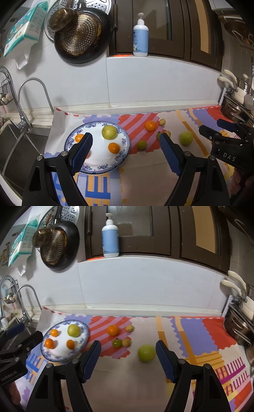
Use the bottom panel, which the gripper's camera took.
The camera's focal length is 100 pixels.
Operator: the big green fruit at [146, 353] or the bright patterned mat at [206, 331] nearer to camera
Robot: The big green fruit is nearer.
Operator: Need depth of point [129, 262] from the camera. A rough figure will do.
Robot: Depth: 30 cm.
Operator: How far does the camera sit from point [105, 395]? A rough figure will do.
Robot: Close to 17 cm.
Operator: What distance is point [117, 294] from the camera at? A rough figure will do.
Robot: That's 38 cm.
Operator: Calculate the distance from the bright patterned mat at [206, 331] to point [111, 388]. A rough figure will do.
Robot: 43 cm or so.
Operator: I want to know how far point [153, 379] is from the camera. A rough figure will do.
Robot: About 20 cm.
